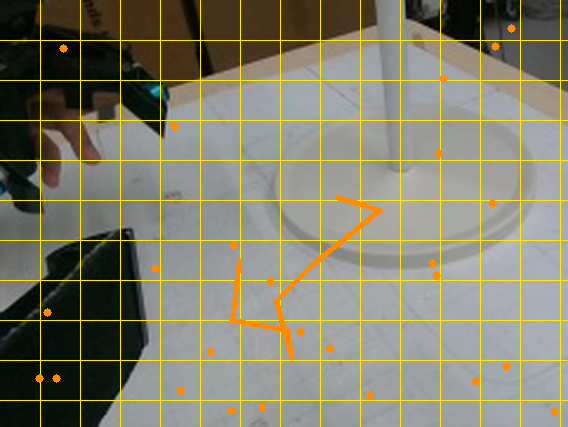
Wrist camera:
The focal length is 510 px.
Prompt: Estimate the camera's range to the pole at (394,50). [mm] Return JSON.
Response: {"answer_mm": 348}

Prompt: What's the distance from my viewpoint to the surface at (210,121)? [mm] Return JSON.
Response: {"answer_mm": 557}

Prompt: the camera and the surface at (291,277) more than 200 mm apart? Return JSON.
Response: {"answer": true}

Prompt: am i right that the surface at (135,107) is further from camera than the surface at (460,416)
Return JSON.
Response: {"answer": true}

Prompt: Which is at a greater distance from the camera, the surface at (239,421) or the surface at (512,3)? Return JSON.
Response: {"answer": "surface at (512,3)"}

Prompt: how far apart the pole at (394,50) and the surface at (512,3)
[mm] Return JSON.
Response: {"answer_mm": 2370}

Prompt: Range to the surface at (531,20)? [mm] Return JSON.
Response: {"answer_mm": 2269}

